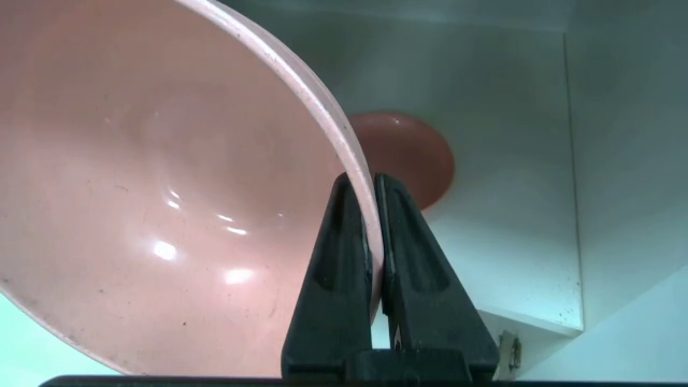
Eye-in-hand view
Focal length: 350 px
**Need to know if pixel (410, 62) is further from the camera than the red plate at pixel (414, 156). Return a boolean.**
True

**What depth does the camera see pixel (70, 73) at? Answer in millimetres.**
137 millimetres.

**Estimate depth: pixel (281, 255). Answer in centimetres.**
16.2 centimetres.

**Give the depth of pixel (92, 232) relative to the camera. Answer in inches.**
6.3 inches.

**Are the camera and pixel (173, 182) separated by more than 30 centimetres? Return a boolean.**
False

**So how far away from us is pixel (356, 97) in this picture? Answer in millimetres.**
537 millimetres.

